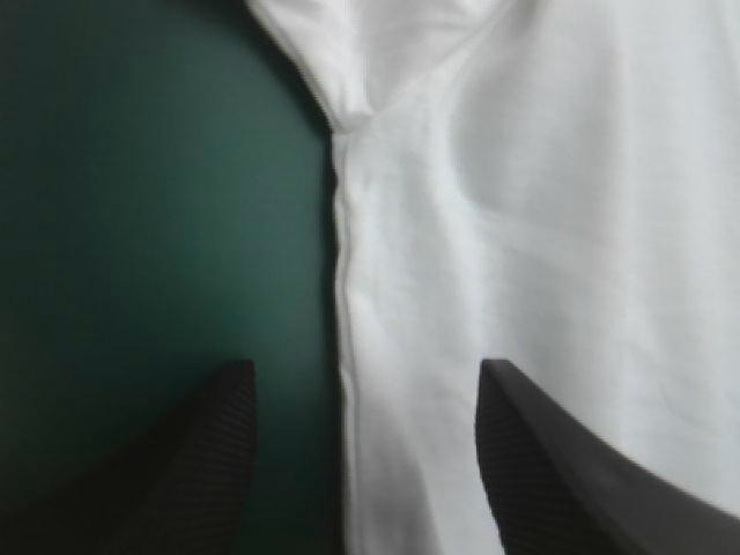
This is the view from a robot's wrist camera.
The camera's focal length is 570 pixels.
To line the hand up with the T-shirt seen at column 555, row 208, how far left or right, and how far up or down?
5.2 cm to the right, 2.6 cm up.
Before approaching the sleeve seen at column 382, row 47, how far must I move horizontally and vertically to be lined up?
0.3 cm to the right, 6.8 cm up.
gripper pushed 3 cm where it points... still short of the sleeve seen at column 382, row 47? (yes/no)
Yes.
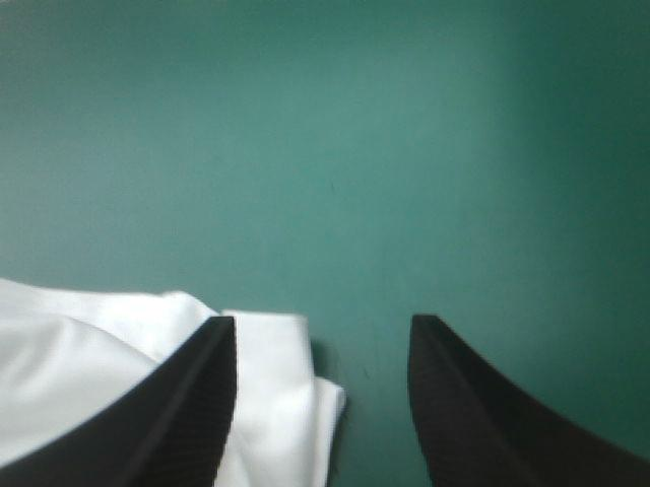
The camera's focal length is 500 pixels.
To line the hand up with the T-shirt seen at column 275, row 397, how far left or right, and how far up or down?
1.7 cm to the left, 4.7 cm down.
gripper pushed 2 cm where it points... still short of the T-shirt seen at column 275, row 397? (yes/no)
Yes.
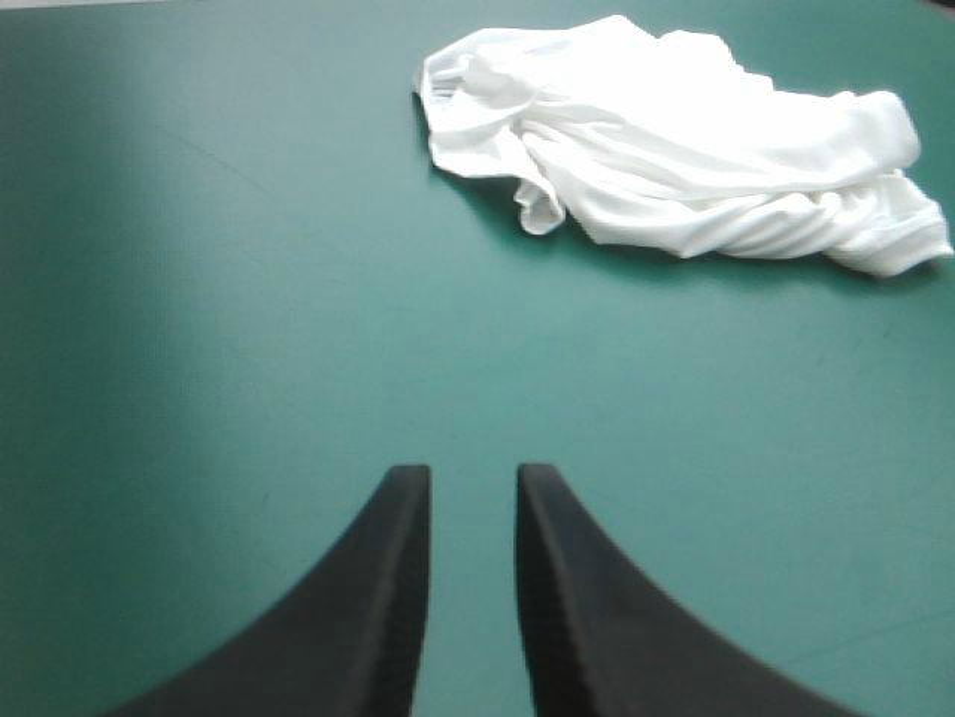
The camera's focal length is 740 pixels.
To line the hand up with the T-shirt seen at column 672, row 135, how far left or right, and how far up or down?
13.3 cm to the right, 1.4 cm up.
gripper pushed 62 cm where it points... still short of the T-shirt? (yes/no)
No.
